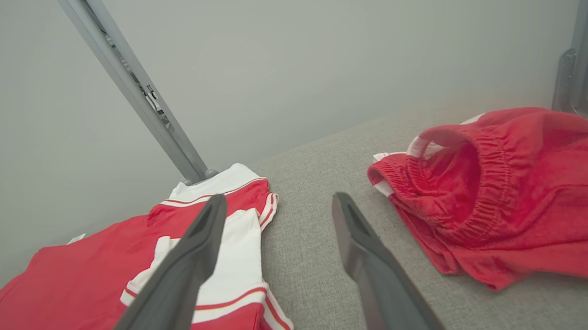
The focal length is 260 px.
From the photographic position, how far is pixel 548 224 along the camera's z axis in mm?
164

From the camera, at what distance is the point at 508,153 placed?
0.17 m

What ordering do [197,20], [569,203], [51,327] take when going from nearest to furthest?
[569,203], [51,327], [197,20]

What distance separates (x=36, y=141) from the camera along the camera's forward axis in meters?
0.61

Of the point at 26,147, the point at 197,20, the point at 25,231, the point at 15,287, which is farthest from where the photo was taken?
the point at 25,231

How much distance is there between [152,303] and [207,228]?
28mm

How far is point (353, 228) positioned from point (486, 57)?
0.73 m

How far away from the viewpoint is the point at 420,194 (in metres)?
0.21

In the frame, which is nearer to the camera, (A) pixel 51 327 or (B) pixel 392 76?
(A) pixel 51 327

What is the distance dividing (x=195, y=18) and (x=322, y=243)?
527 mm

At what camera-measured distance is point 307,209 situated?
27.1 cm

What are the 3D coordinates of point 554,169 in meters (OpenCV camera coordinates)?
(0.168, 0.003, 0.176)

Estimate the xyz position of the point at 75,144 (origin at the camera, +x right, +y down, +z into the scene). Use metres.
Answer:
(-0.561, -0.052, 0.632)

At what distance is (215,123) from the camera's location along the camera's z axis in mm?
656

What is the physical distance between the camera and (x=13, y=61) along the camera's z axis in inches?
20.15

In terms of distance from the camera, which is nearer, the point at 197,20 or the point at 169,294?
the point at 169,294

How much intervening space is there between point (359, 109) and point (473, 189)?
1.651ft

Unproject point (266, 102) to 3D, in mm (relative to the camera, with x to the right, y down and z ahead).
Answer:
(-68, -152, 636)

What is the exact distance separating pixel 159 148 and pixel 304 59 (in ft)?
1.41

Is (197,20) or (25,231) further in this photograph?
(25,231)

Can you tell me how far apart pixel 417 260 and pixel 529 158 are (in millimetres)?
97

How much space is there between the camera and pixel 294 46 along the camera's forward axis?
1.877ft

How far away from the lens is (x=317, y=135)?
2.276ft
